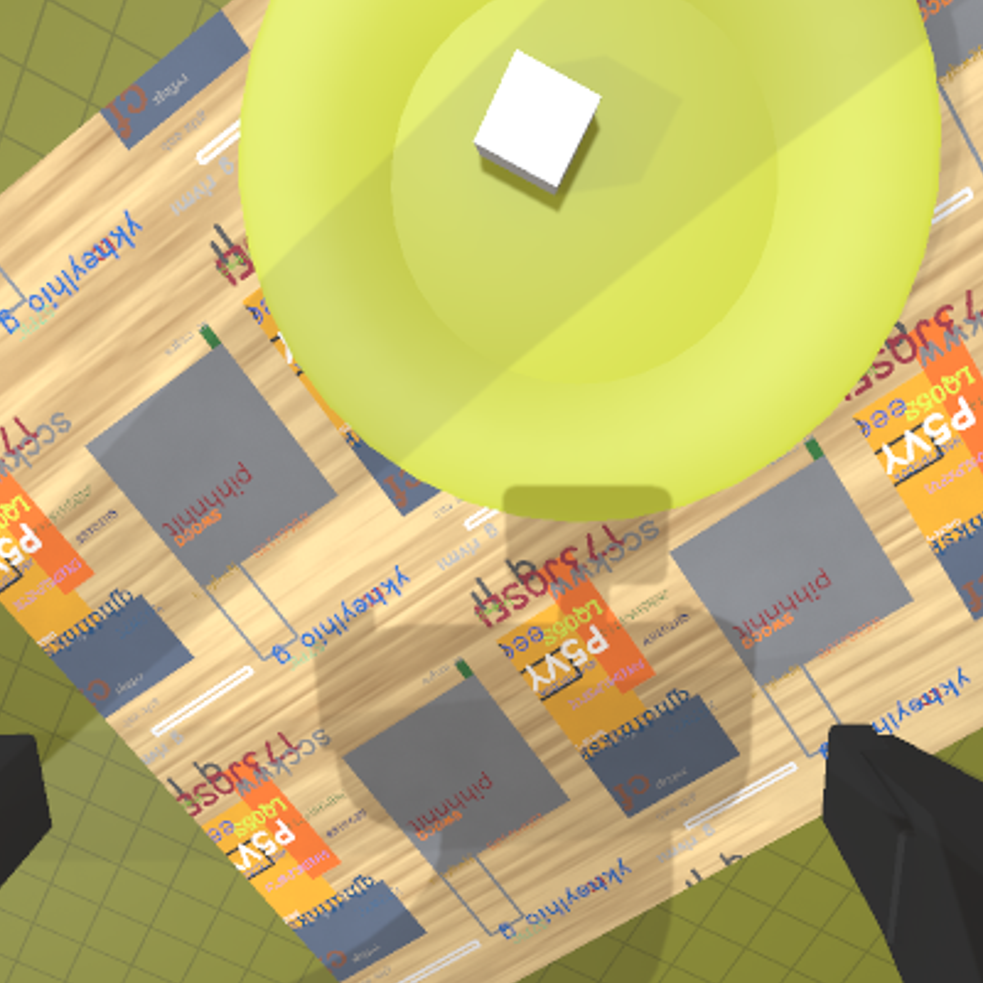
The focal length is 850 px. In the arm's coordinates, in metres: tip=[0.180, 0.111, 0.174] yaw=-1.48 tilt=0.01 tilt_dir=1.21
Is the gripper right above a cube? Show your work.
Cube: at (536, 121)
Spot straight below the gripper: (501, 438)
Error right in the image ~ 0.015 m
Error up in the image ~ 0.112 m
Image right, in the arm's axes = (cos(yaw), sin(yaw)) = (cos(-1.48), sin(-1.48)) = (0.091, -0.996)
Image up, in the arm's axes = (-sin(yaw), cos(yaw)) = (0.996, 0.091)
Move = error right * image right + error up * image up = 0.015 * (0.091, -0.996) + 0.112 * (0.996, 0.091) = (0.113, -0.005) m
Goal = tip + move = (0.180, 0.111) + (0.113, -0.005) = (0.293, 0.106) m
Length of the move = sqrt(0.113**2 + (-0.005)**2) = 0.113 m
Lined up (within 0.02 m)? 0.113 >= 0.02, so no
